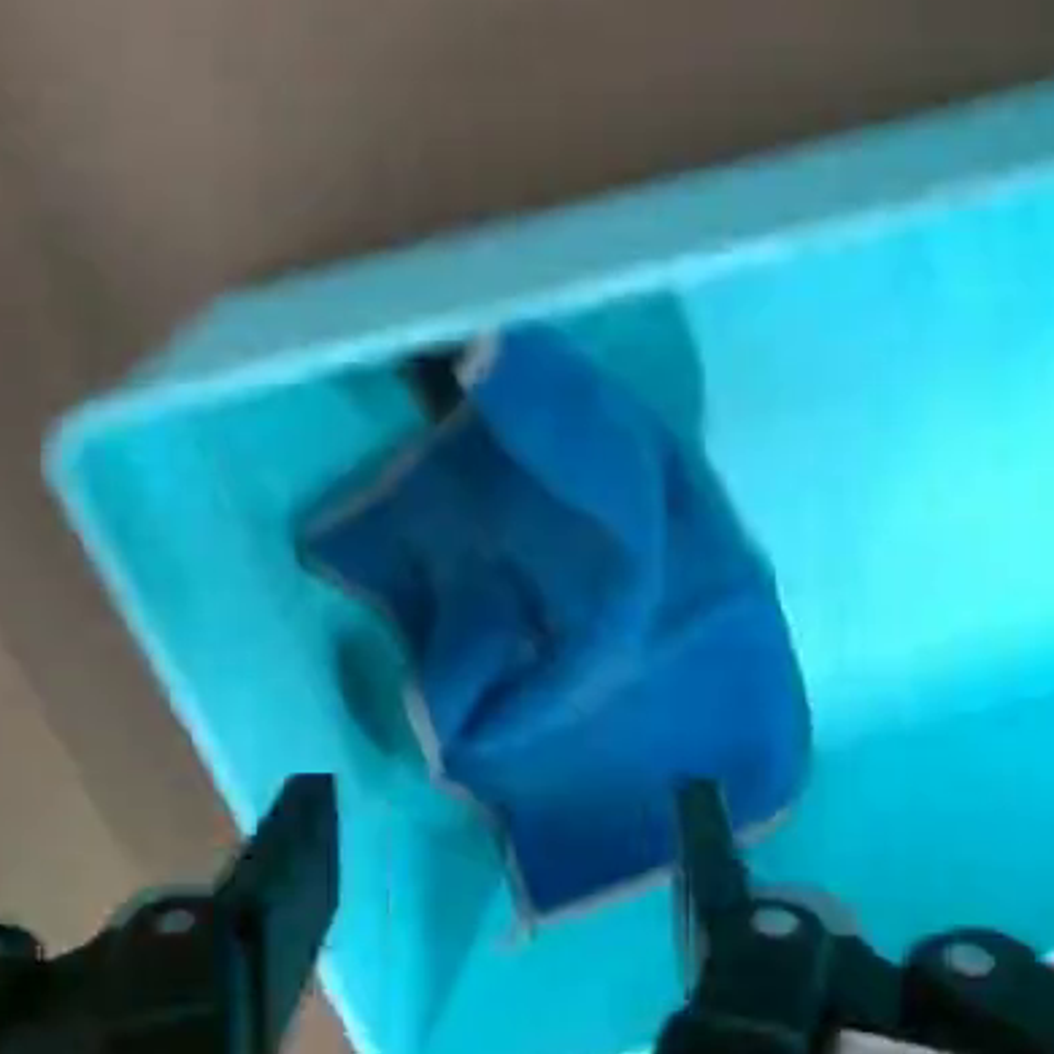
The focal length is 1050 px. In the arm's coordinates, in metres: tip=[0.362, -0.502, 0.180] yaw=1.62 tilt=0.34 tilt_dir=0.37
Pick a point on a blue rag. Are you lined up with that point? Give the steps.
Blue rag: pixel (574, 590)
Spot straight below the gripper: (481, 436)
Error right in the image ≈ 0.024 m
Error up in the image ≈ -0.042 m
Image right, in the arm's axes = (cos(yaw), sin(yaw)) = (cos(1.62), sin(1.62)) = (-0.049, 0.999)
Image up, in the arm's axes = (-sin(yaw), cos(yaw)) = (-0.999, -0.049)
Move = error right × image right + error up × image up = 0.024 × (-0.049, 0.999) + (-0.042) × (-0.999, -0.049) = (0.041, 0.026) m
Goal = tip + move = (0.362, -0.502) + (0.041, 0.026) = (0.403, -0.476) m
Length of the move = √(0.041² + 0.026²) = 0.049 m
Lined up (within 0.02 m)? 0.049 ≥ 0.02, so no
